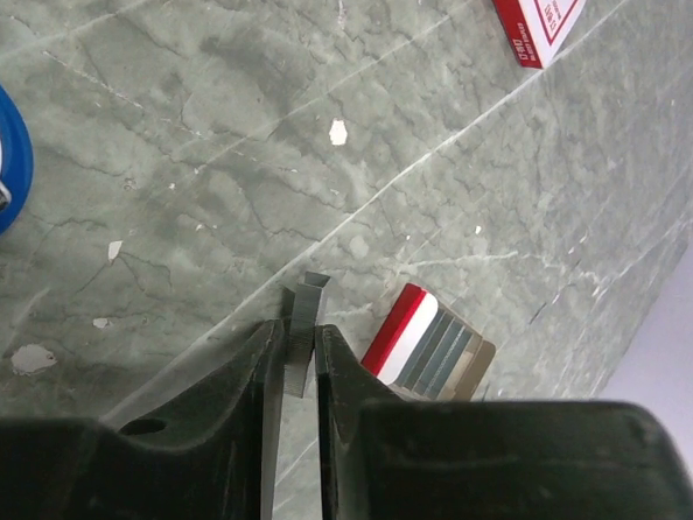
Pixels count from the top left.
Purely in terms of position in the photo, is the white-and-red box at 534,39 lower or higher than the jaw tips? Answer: Higher.
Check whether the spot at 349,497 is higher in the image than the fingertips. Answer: No.
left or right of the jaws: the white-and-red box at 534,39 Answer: Right.
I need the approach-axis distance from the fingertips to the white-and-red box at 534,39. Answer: 0.092 m.
